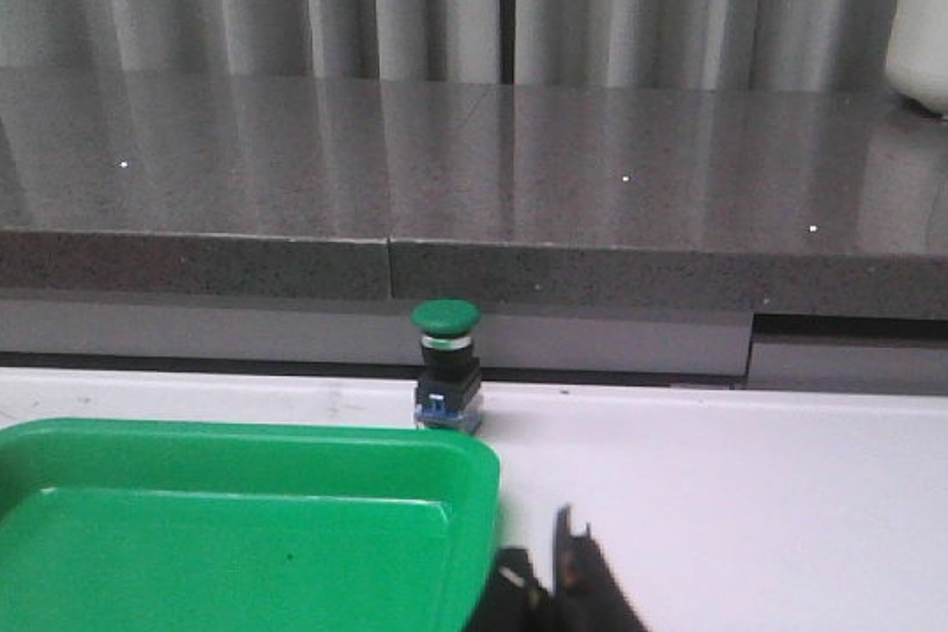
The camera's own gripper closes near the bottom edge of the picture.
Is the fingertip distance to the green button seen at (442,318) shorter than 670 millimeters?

Yes

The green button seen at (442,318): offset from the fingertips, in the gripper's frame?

Left 55 millimeters, down 65 millimeters, forward 349 millimeters

